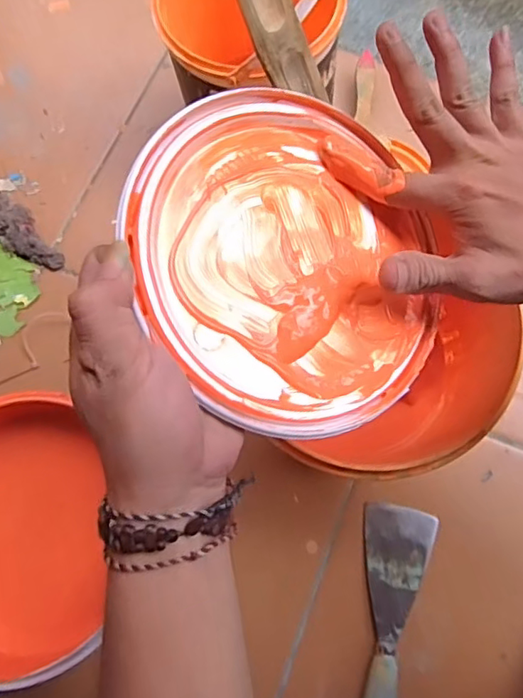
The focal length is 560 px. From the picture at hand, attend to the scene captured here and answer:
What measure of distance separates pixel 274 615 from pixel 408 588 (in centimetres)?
12.6

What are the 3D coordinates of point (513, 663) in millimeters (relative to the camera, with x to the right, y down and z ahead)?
(231, 279, 533)

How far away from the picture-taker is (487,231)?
272 mm

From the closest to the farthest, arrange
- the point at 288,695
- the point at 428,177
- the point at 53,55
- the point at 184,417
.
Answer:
the point at 184,417
the point at 428,177
the point at 288,695
the point at 53,55

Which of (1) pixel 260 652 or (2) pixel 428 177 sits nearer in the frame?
(2) pixel 428 177

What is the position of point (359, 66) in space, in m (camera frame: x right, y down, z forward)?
(0.120, -0.347, 0.642)

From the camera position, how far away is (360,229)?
1.004ft

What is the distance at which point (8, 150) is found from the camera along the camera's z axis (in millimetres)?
677

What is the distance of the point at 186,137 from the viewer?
0.871 ft

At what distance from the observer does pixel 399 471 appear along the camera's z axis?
15.26 inches

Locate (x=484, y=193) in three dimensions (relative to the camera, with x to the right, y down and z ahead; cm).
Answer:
(11.5, -8.1, 27.3)

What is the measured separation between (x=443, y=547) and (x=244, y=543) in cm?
19.2

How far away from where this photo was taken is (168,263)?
0.845 feet

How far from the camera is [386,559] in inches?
21.67

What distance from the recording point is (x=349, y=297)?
11.57 inches

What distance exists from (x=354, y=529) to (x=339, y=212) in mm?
361

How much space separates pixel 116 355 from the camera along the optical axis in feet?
0.733

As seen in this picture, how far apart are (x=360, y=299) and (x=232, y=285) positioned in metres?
0.073

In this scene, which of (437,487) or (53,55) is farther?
(53,55)

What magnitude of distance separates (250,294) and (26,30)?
26.08 inches

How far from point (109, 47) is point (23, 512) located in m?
0.571

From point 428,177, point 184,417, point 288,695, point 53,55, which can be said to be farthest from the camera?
point 53,55

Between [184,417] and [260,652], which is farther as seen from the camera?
[260,652]
